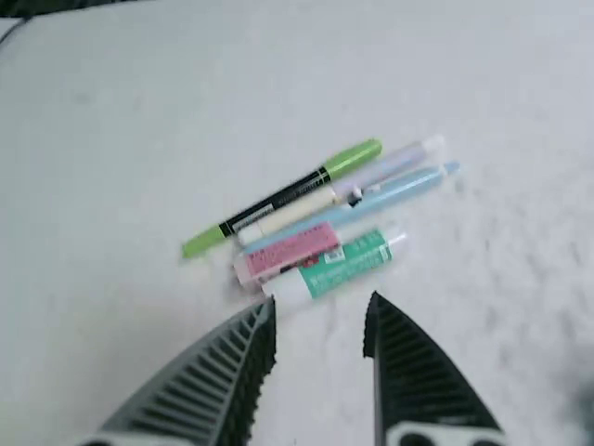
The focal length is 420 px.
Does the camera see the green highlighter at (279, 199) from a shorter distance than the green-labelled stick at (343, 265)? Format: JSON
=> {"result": false}
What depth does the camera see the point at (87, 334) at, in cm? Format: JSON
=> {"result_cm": 23.7}
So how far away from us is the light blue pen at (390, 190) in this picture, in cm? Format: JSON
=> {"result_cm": 25.4}
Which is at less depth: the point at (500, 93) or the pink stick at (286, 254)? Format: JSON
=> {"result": "pink stick at (286, 254)"}
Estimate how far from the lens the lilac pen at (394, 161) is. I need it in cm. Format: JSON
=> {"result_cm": 26.6}
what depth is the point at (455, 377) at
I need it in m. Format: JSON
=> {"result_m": 0.092}
